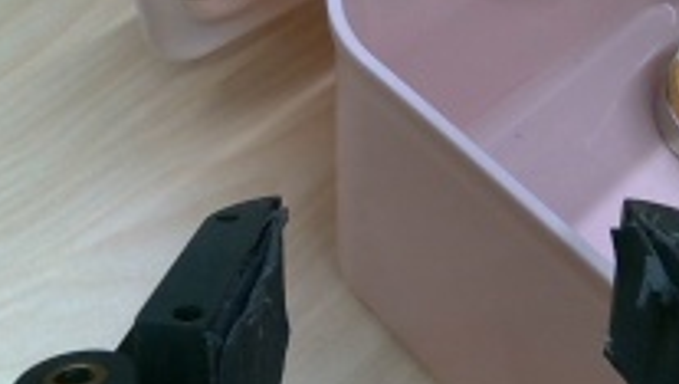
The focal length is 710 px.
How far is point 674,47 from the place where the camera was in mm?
302

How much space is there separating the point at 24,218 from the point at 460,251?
0.569 feet

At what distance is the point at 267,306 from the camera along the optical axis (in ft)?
0.294

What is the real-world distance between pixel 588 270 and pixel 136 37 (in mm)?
239

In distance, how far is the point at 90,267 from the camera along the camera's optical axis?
0.251 meters

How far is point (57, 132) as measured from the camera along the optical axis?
0.912 ft

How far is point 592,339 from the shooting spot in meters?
0.130

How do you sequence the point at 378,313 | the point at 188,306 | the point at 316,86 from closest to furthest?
the point at 188,306, the point at 378,313, the point at 316,86

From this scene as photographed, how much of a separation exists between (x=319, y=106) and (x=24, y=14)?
13.0 centimetres

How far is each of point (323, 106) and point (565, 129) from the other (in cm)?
9.7

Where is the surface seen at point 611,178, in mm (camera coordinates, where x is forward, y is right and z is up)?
(269, 106, 5)

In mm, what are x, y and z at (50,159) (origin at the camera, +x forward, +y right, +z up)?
(272, -106, 12)

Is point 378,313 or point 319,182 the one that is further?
point 319,182

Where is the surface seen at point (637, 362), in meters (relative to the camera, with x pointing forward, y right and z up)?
(0.090, 0.040, -0.023)

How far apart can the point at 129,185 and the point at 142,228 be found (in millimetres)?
19

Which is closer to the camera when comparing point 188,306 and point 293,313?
point 188,306

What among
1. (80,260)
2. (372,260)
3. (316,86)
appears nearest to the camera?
(372,260)

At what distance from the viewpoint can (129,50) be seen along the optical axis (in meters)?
0.299

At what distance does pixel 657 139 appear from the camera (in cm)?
27.8

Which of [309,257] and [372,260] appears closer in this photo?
[372,260]

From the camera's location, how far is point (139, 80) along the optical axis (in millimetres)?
291

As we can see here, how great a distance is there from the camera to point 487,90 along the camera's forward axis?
264mm

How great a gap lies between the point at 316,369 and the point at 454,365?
5.1cm
